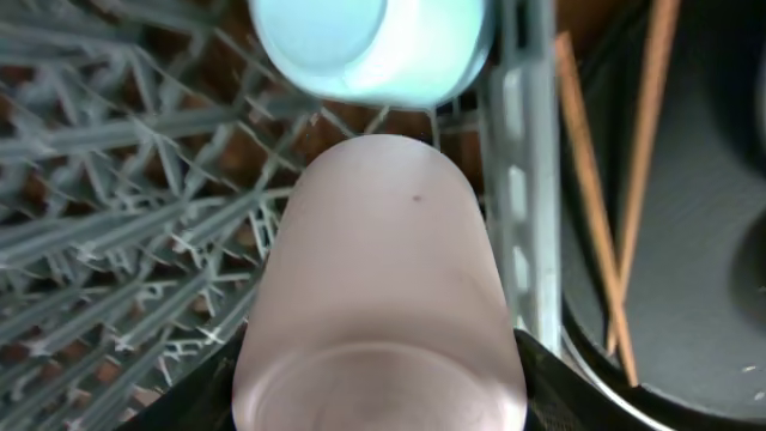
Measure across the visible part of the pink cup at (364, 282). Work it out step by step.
Physical span: about 5.8 cm
Endpoints: (261, 282), (499, 282)
Span in the image = 499 - 261 = 238 px
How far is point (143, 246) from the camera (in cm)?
26.7
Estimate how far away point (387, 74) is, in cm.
12.2
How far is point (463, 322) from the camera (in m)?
0.08
